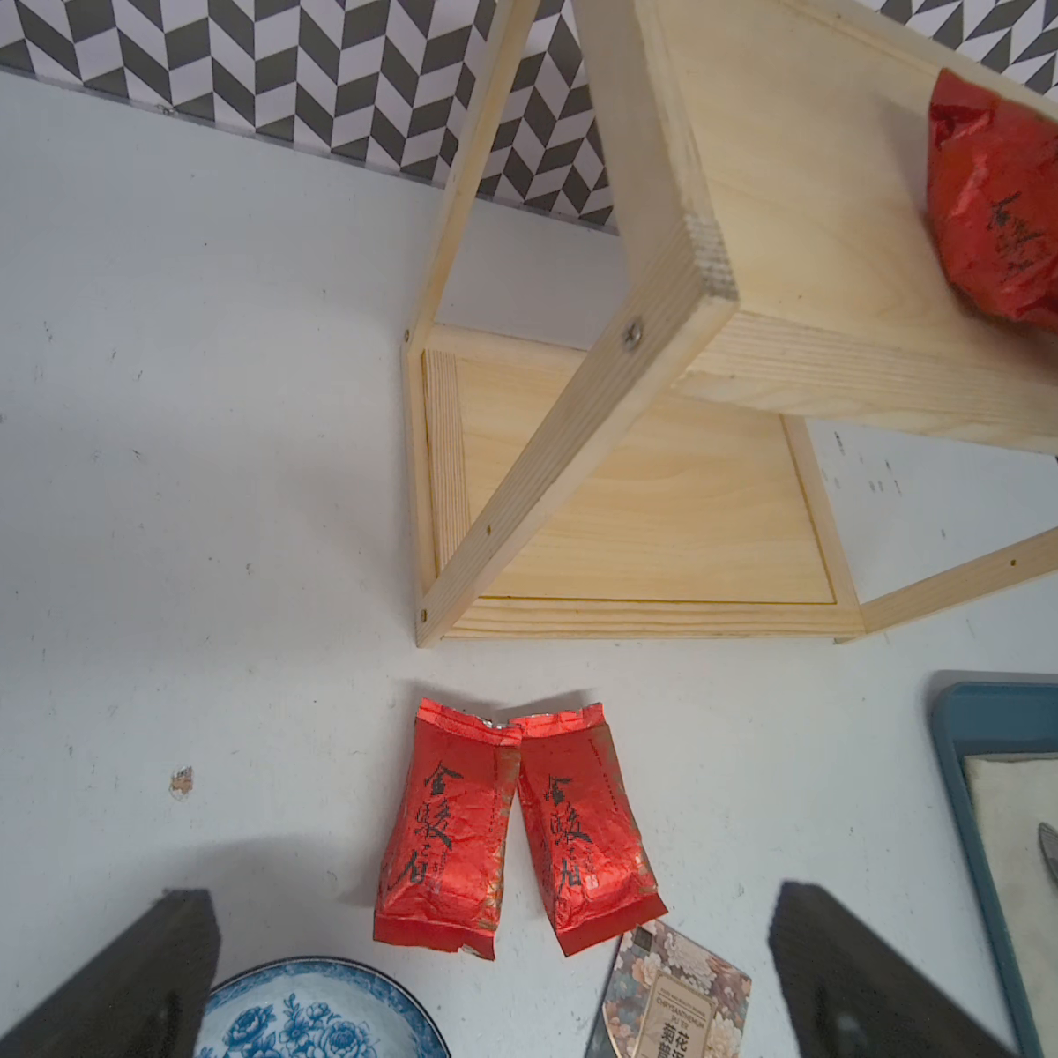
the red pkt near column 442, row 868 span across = 0.05 m
